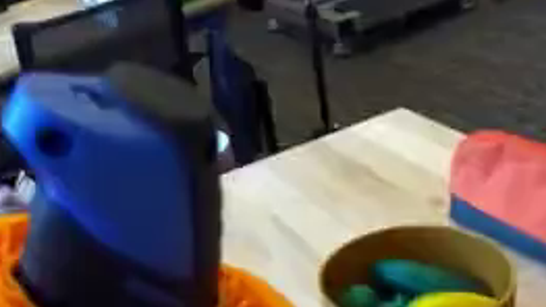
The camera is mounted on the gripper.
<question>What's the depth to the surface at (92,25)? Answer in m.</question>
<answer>Approx. 2.00 m.</answer>
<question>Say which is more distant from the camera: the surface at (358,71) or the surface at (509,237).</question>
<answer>The surface at (358,71).</answer>
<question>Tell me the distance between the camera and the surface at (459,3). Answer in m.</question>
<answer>Approx. 4.66 m.</answer>
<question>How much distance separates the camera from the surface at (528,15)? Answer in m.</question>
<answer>Approx. 4.33 m.</answer>
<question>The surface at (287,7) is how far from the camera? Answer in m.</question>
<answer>Approx. 4.64 m.</answer>
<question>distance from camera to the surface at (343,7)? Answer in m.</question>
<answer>Approx. 4.42 m.</answer>
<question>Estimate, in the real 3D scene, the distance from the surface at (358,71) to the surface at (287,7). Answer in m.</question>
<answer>Approx. 0.82 m.</answer>
